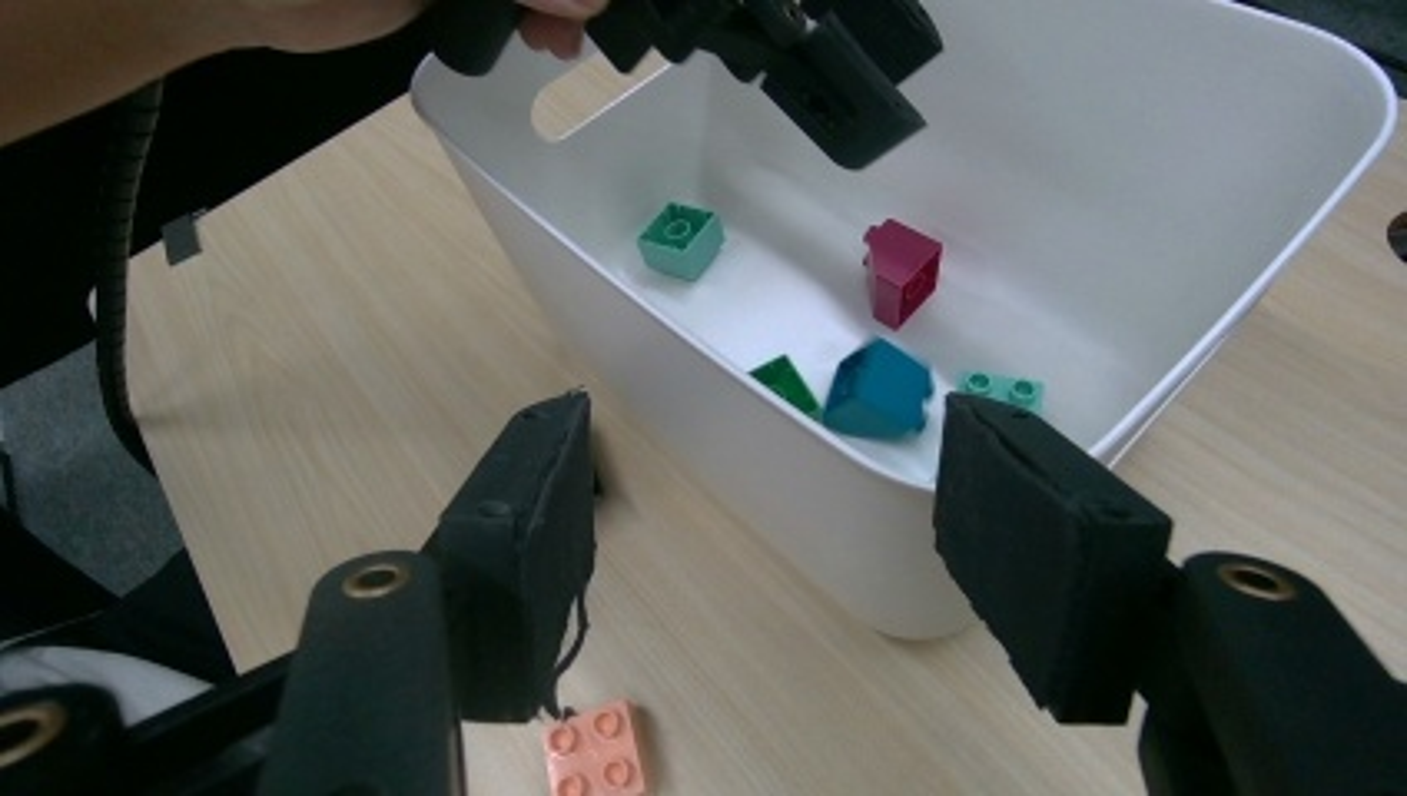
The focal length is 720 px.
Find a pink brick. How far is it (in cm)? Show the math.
Location: (595, 754)
Opposite edges: (544, 759), (640, 746)
Size in the image = sqrt((640 - 544)**2 + (759 - 746)**2) = 97 px
Physical size ~ 3.4 cm
Depth = focal length * physical size / size in the image = 720 * 3.4 / 97 = 25.2 cm
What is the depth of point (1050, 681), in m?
0.07
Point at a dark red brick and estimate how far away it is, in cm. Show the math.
Location: (900, 270)
Opposite edges: (902, 223), (902, 323)
Size in the image = 323 - 223 = 100 px
Physical size ~ 4.5 cm
Depth = focal length * physical size / size in the image = 720 * 4.5 / 100 = 32.4 cm
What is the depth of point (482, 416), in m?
0.35
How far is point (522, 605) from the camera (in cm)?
7.2
